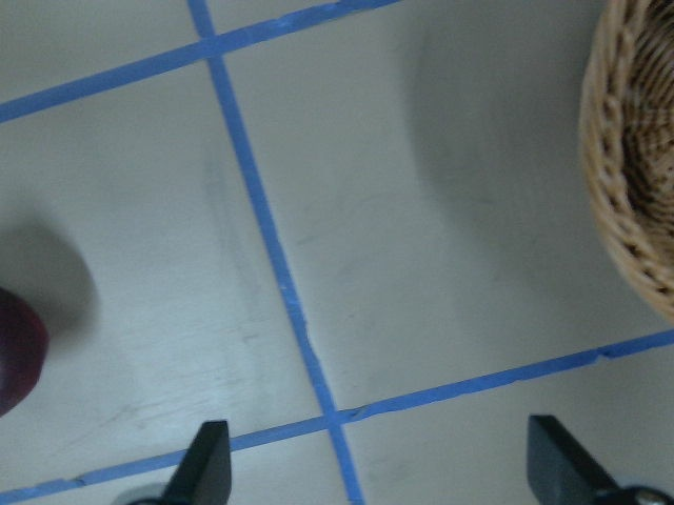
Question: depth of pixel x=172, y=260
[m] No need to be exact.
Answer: About 0.30 m.

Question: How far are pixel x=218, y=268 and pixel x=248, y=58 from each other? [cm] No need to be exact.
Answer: 12 cm or so.

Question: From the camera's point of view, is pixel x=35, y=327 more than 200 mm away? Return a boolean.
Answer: True

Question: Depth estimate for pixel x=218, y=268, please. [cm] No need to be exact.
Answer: Roughly 30 cm.

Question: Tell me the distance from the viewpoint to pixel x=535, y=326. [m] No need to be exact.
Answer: Roughly 0.30 m from the viewpoint.

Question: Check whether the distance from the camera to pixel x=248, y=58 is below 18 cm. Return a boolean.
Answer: False

